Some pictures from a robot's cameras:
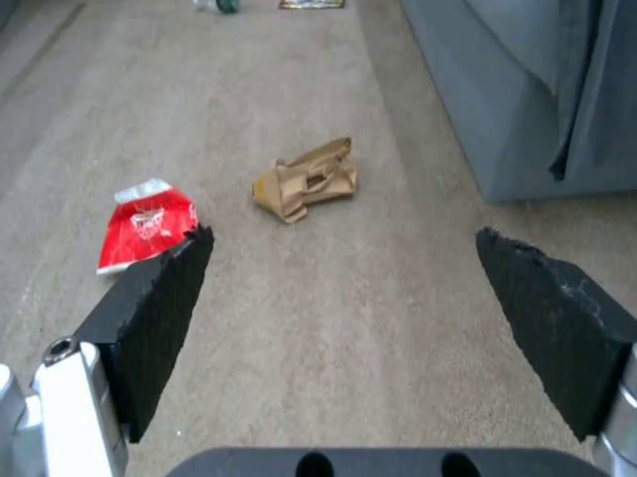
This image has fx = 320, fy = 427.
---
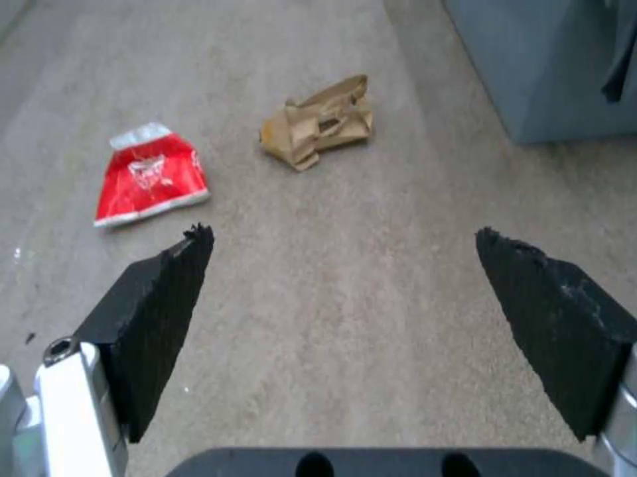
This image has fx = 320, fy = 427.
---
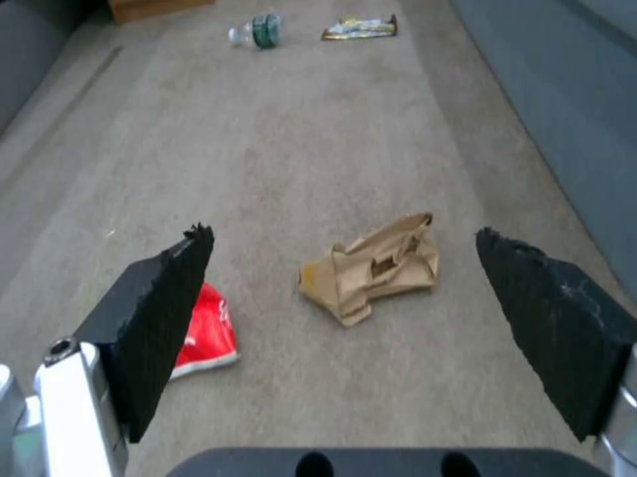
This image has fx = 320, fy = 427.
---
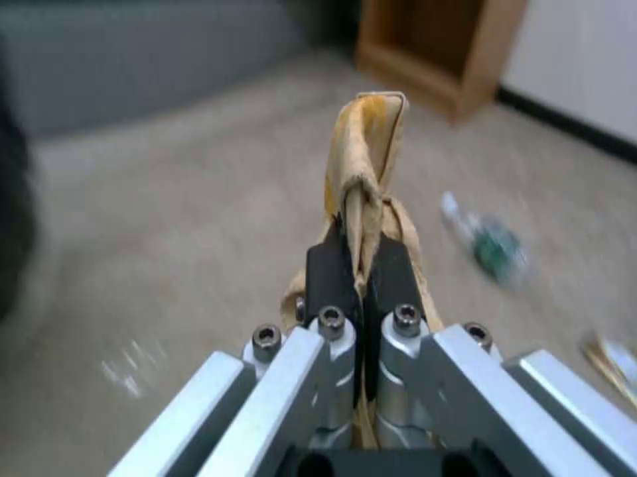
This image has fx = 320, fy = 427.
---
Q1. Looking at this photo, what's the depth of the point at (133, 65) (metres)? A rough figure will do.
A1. 0.67 metres

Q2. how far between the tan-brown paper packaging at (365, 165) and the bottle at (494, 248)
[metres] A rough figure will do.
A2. 0.49 metres

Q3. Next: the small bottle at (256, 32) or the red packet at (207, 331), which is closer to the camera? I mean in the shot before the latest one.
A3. The red packet

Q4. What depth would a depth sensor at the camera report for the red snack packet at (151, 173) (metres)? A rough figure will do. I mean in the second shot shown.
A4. 0.46 metres

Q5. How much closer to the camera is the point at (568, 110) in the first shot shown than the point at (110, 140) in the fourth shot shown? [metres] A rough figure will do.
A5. 0.32 metres

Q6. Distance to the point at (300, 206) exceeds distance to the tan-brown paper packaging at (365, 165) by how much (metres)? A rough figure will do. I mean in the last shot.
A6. 0.49 metres

